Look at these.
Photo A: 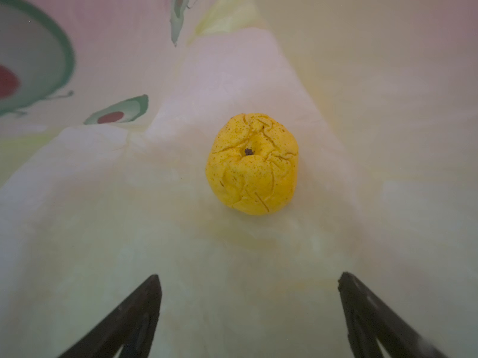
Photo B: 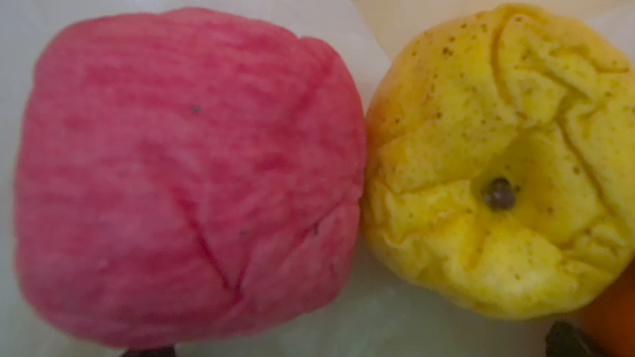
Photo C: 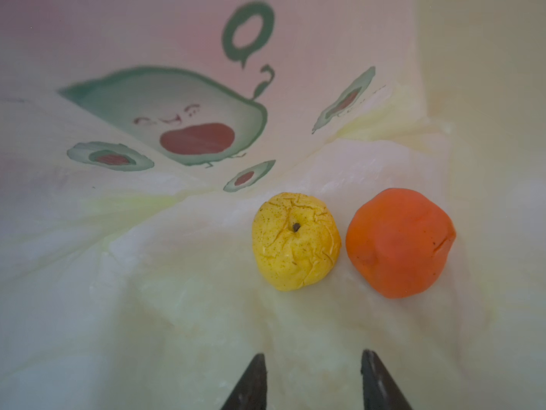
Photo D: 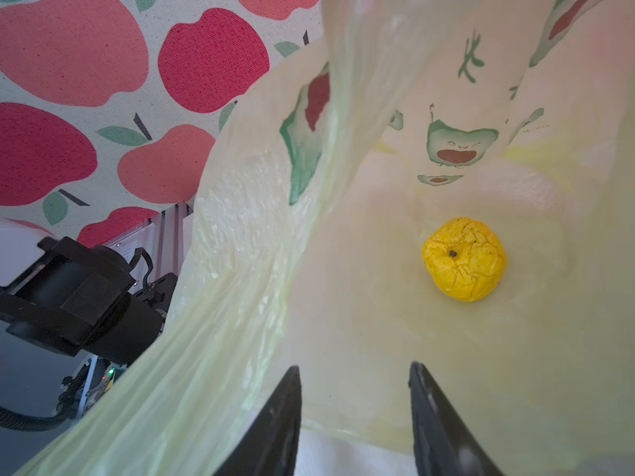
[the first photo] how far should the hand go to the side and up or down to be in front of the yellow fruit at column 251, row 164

Right 0.002 meters / up 0.034 meters

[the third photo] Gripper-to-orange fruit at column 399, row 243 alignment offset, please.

Right 0.057 meters / up 0.000 meters

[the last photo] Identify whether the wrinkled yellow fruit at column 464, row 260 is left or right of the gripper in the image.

Right

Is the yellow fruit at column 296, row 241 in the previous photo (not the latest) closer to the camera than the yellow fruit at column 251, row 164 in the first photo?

Nope

